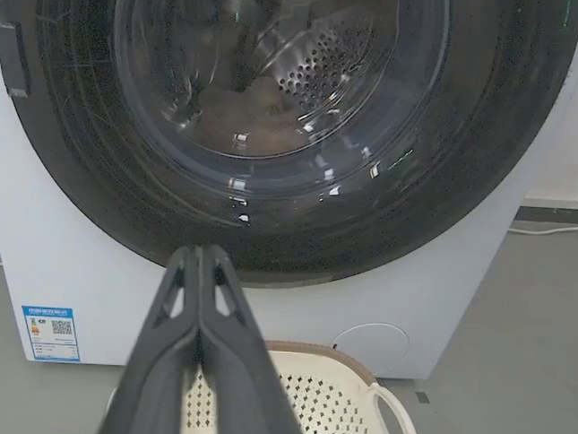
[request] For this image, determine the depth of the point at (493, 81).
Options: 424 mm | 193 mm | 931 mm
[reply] 424 mm
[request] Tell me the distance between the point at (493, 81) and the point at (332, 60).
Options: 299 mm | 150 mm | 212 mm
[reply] 150 mm
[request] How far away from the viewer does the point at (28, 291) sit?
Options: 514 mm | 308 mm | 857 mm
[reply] 514 mm
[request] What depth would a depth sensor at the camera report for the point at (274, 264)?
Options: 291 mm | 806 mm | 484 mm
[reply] 484 mm
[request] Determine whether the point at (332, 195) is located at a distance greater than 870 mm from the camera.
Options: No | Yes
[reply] No
